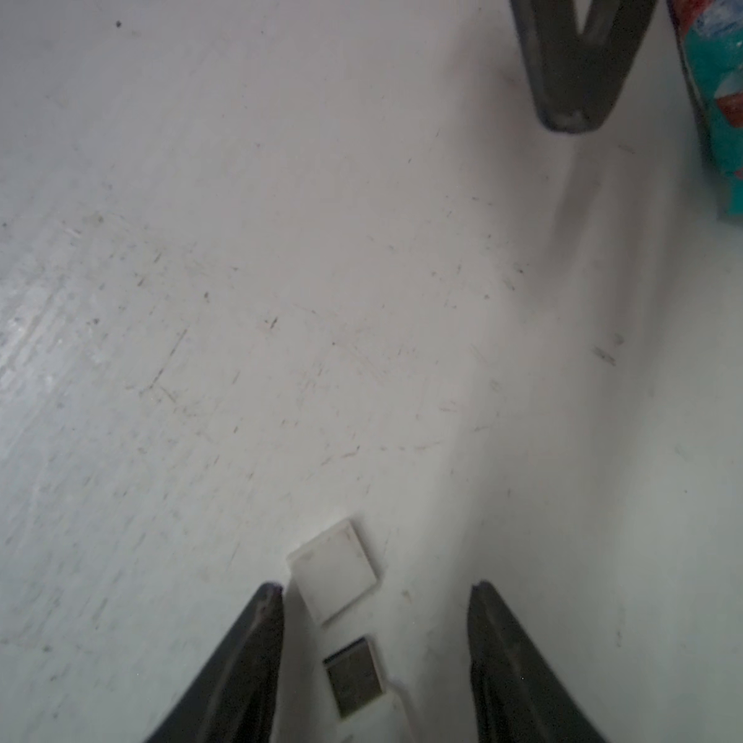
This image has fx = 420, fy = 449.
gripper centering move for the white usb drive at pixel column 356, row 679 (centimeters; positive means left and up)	[+0.5, -2.1]
